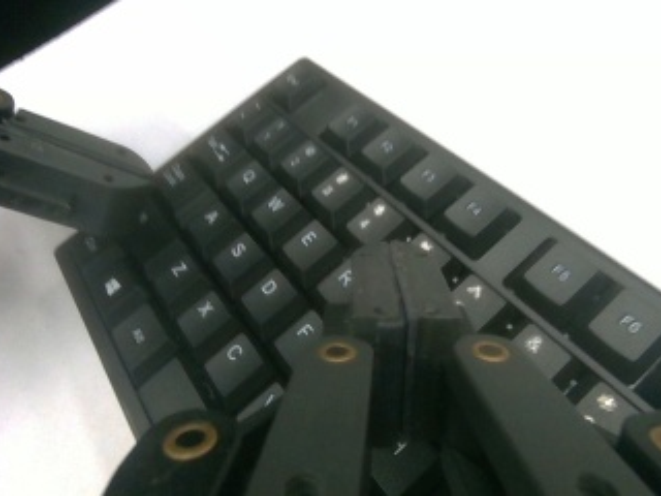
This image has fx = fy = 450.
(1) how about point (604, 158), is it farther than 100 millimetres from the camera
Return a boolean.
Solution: true
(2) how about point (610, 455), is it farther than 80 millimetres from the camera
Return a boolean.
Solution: false
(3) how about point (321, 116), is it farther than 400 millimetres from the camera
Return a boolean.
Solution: false
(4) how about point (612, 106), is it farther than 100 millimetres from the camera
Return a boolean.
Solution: true
